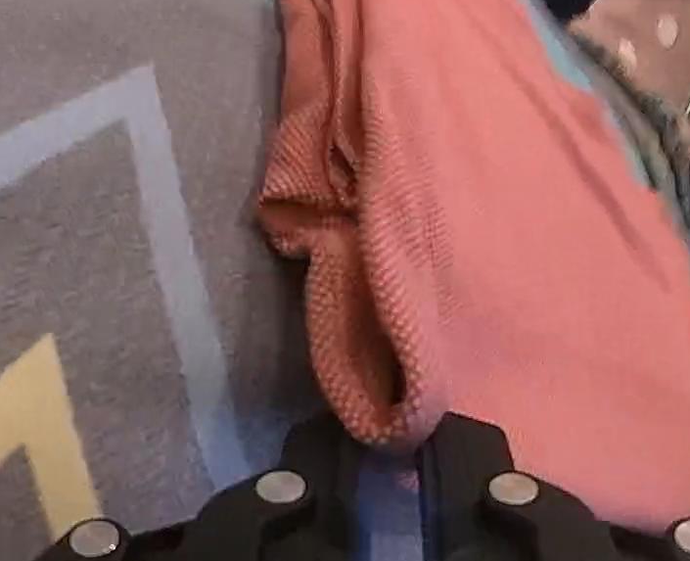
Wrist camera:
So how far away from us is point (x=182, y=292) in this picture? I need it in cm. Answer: 11.0 centimetres, roughly.
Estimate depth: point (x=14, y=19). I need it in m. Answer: Somewhere near 0.107 metres.
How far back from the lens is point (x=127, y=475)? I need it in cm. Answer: That's 9.0 centimetres.
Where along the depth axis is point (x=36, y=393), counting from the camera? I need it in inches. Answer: 3.4 inches, roughly.
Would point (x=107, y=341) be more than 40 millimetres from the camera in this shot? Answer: yep
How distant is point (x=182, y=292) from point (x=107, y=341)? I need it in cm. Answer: roughly 1.9 centimetres
